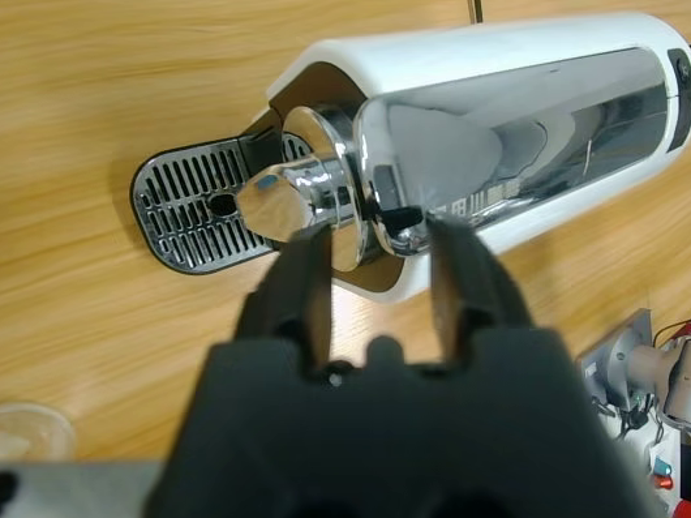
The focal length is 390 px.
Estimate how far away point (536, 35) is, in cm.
15.2
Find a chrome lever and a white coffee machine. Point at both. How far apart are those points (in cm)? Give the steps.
Chrome lever: at (337, 180), depth ≈ 13.4 cm
White coffee machine: at (519, 108), depth ≈ 14.0 cm
Gap across the image ≈ 7.1 cm
Depth gap = 14.0 - 13.4 = 0.6 cm
Distance = sqrt(gap across the image^2 + depth gap^2) = sqrt(7.1^2 + 0.6^2) = 7.1 cm
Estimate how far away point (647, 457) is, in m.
0.676
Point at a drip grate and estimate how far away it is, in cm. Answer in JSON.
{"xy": [200, 210], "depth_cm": 26.0}
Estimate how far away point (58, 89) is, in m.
0.234
